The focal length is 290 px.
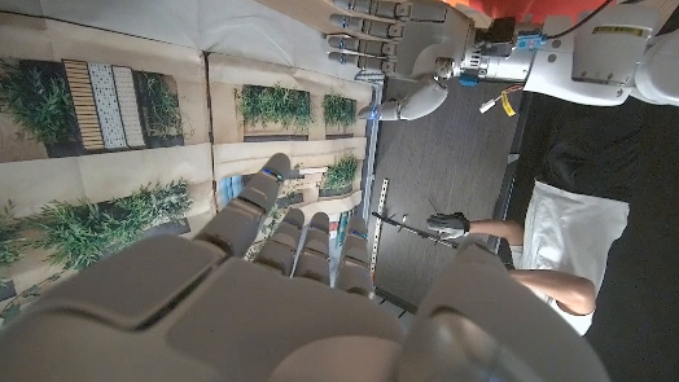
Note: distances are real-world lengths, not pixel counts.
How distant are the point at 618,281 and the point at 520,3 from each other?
69.64 inches

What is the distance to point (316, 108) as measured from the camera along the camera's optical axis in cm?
91.0

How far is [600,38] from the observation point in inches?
11.31

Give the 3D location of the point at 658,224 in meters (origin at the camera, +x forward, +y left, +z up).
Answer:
(1.284, -1.537, -0.151)

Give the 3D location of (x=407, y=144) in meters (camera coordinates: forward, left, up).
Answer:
(2.224, -0.534, 0.328)

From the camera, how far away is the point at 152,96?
57.1cm

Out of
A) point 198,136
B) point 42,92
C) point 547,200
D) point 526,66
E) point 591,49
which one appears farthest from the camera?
point 547,200

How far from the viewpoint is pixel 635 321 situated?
1.401 metres

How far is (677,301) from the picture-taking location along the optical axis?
1289mm

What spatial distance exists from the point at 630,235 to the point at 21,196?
2.139 meters

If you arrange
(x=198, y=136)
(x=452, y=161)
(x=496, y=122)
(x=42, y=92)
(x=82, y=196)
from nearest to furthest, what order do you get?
(x=42, y=92), (x=82, y=196), (x=198, y=136), (x=496, y=122), (x=452, y=161)

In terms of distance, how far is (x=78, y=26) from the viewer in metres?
0.474

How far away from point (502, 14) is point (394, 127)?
1.921 meters

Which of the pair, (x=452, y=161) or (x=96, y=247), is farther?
(x=452, y=161)

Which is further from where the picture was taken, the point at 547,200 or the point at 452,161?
the point at 452,161

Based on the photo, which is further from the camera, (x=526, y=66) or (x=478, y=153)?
(x=478, y=153)

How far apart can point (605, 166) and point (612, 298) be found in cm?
88.5

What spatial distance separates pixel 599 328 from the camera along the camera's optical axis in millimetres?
1503

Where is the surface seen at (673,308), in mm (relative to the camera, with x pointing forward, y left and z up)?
(1302, -1663, -543)

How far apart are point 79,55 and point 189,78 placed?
0.577 ft

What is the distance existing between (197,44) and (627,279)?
2071mm

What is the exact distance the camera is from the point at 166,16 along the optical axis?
0.573 meters

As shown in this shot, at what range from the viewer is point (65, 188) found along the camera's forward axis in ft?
1.588
